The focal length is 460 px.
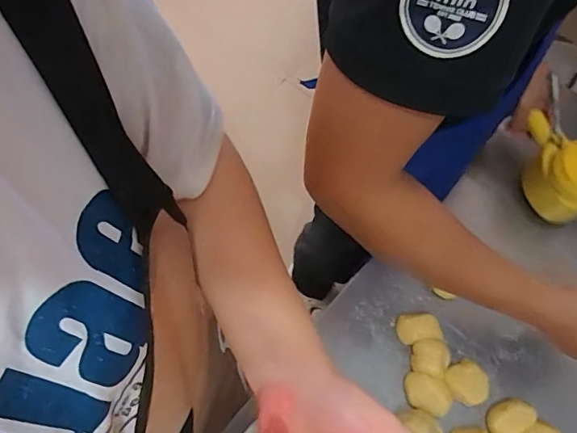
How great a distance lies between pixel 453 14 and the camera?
9.96 inches

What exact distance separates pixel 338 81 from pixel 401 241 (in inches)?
5.96

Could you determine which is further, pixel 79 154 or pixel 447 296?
pixel 447 296

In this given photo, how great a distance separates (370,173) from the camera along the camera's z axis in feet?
1.180

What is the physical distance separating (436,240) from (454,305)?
27.3 cm

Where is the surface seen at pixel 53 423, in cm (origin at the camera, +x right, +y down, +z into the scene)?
(-11.7, 10.3, 23.0)

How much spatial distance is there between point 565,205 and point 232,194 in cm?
50.5

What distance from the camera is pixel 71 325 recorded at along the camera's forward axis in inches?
8.74

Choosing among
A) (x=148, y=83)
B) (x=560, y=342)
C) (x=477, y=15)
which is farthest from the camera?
(x=560, y=342)

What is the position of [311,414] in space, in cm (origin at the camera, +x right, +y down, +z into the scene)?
(1.5, 12.8, 29.7)

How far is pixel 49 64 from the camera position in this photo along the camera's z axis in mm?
208

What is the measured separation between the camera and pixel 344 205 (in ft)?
1.295

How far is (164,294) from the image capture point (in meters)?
0.295

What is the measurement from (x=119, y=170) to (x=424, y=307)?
499 millimetres

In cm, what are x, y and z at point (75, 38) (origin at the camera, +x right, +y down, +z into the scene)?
(-9.9, -8.3, 21.5)

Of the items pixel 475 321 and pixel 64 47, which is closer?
pixel 64 47

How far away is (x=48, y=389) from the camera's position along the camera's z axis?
22.6 cm

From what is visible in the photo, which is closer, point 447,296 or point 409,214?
point 409,214

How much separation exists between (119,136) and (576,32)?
4.679 feet

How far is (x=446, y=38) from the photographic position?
0.859 feet

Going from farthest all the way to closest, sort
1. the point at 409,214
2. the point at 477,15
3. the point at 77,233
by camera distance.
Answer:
the point at 409,214
the point at 477,15
the point at 77,233

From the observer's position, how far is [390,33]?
27.2 centimetres

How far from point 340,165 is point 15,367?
256 mm
